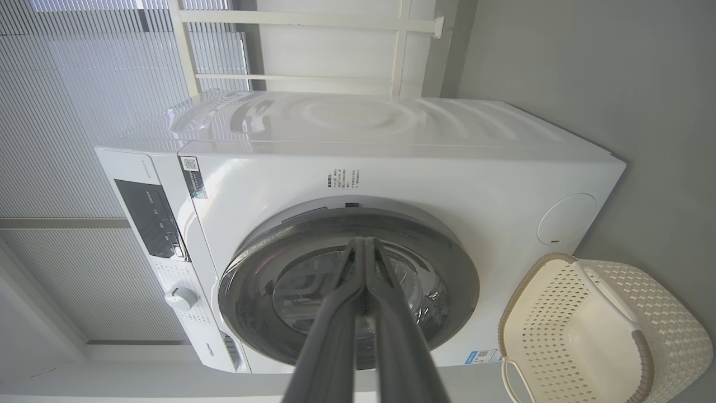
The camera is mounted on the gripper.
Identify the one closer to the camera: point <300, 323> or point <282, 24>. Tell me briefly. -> point <300, 323>
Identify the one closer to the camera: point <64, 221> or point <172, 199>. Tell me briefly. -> point <172, 199>
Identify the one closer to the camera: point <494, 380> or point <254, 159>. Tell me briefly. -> point <254, 159>
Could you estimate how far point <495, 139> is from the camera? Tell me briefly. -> Maybe 499 millimeters.
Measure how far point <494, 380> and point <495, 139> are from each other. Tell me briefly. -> About 746 millimeters.
